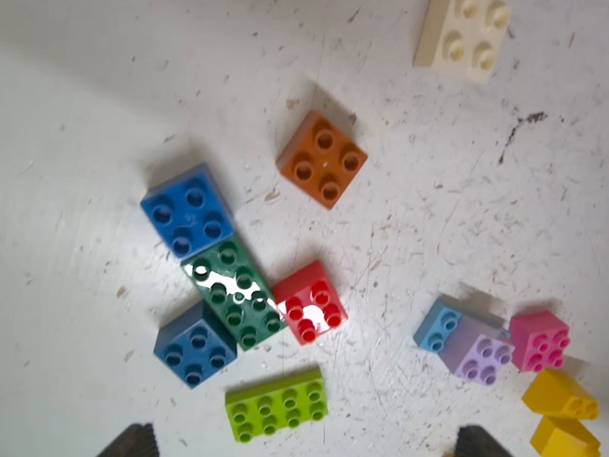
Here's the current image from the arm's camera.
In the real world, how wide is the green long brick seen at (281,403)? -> 3.2 cm.
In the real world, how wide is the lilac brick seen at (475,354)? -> 3.6 cm.
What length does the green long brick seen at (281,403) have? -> 6.2 cm.
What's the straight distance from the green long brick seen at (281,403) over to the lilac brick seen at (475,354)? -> 12.4 cm.
